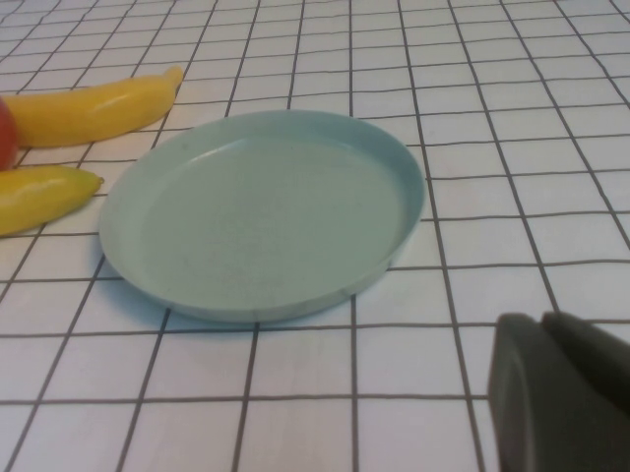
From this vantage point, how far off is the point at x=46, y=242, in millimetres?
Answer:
373 millimetres.
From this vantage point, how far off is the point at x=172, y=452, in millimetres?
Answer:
255 millimetres.
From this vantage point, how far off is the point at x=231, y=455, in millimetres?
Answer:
251 millimetres.
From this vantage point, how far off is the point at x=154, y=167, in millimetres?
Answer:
402 millimetres.
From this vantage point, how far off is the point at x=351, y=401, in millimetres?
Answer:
265 millimetres.
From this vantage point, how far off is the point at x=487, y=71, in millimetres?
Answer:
494 millimetres.
